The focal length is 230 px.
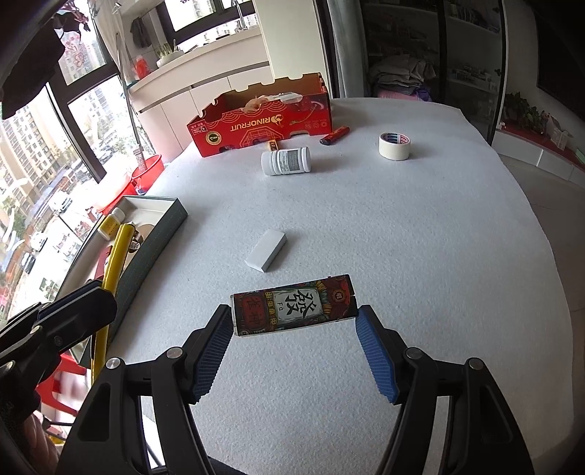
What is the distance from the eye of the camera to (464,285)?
181mm

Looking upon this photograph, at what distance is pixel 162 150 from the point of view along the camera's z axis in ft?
4.830

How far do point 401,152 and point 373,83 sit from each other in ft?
2.916

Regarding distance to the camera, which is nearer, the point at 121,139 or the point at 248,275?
the point at 248,275

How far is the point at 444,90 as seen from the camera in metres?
0.854

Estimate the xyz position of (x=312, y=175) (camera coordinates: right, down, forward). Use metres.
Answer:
(0.027, -0.111, 0.324)

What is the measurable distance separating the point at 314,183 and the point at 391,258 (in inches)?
6.11

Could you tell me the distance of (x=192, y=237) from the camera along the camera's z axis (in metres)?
0.294

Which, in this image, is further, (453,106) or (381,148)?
(453,106)

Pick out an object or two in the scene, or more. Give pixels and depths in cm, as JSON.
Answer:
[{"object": "white bottle", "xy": [286, 161], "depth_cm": 30.8}, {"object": "white tape roll", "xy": [394, 145], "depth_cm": 29.6}, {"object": "flat red card box", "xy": [293, 306], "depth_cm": 11.4}, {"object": "white block", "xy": [265, 249], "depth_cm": 24.4}, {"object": "red cardboard box", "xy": [263, 124], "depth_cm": 38.7}, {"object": "table", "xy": [420, 255], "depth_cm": 21.2}]

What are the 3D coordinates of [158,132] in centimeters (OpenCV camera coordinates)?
(-104.0, -89.5, 132.3)

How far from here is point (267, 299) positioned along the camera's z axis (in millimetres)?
116

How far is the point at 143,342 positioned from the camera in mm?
209

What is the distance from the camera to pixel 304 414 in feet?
0.485

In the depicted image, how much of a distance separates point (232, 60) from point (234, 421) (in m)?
1.404

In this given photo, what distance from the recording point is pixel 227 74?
940 millimetres

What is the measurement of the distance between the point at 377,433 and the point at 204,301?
0.701 ft

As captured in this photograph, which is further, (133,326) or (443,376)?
(133,326)
